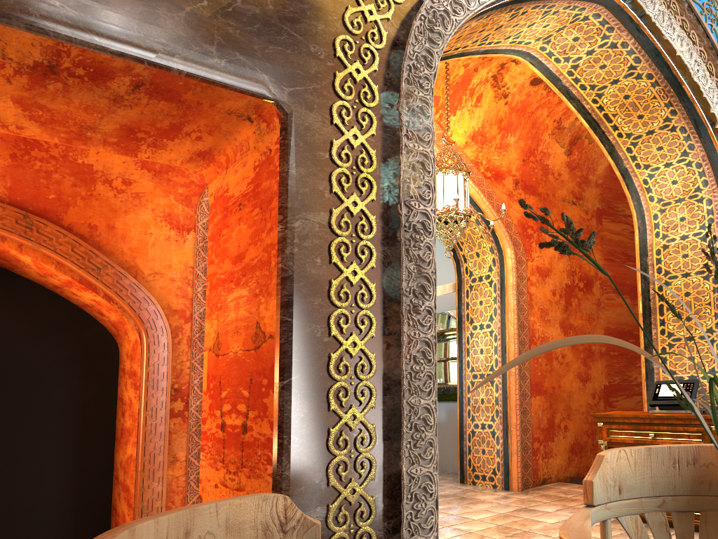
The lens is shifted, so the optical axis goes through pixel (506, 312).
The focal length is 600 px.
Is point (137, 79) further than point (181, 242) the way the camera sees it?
No

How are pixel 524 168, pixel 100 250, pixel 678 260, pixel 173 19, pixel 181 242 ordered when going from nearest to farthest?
pixel 173 19, pixel 100 250, pixel 181 242, pixel 678 260, pixel 524 168

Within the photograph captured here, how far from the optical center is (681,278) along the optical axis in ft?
20.0

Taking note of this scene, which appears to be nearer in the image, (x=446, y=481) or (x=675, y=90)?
(x=675, y=90)

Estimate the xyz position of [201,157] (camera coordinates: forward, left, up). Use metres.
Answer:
(3.34, 1.70, 0.86)

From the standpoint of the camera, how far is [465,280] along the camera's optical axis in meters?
8.71

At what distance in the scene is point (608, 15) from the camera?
4910 millimetres

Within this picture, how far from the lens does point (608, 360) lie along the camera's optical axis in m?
9.30

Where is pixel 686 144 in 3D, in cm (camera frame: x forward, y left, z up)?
(577, -174, 162)

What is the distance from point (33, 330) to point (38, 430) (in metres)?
0.87

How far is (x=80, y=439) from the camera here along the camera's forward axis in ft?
17.6

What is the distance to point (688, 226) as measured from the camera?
6069 millimetres

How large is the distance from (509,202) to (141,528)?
737 cm

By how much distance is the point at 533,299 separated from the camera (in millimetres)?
8308

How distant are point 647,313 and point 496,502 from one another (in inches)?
111

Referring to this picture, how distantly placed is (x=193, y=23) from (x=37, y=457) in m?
4.49

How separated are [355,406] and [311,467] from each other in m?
0.33

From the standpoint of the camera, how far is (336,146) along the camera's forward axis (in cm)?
289

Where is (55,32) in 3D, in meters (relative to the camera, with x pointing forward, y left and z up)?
(2.18, 1.65, 1.02)

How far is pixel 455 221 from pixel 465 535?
316cm

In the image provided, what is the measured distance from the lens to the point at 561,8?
4.65 meters

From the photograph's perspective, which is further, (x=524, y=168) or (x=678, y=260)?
(x=524, y=168)

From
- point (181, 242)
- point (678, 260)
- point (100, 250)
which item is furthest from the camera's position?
point (678, 260)
